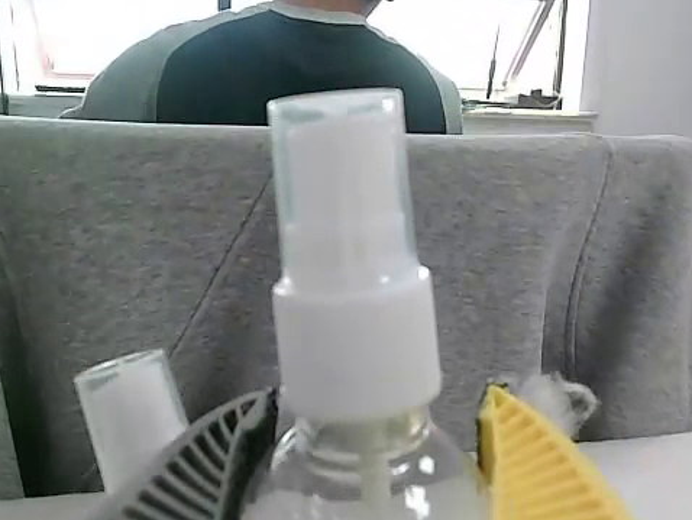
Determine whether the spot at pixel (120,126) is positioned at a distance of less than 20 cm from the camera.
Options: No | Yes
No
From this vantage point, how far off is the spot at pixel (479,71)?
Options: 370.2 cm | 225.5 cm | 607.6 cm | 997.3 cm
225.5 cm
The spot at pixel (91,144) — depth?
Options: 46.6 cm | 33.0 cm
33.0 cm
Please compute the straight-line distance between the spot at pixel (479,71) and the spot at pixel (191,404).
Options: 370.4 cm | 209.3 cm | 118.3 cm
209.3 cm
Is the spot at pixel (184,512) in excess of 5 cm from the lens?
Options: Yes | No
Yes
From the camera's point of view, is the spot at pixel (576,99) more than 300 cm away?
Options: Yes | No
No
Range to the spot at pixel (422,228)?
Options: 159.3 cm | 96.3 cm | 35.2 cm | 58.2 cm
35.2 cm
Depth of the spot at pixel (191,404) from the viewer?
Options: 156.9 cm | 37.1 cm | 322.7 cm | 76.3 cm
37.1 cm
